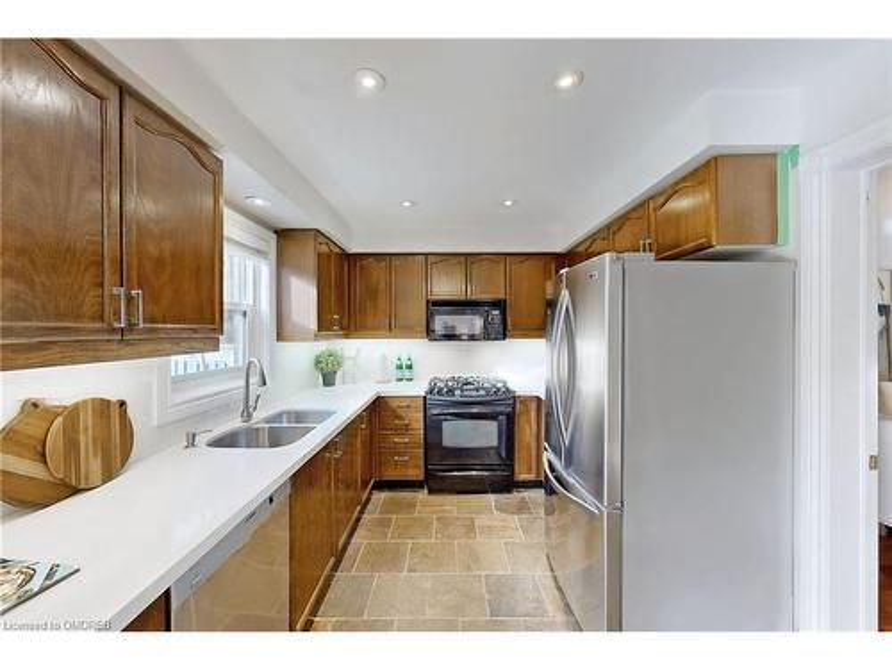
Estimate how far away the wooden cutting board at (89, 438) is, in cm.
133.3
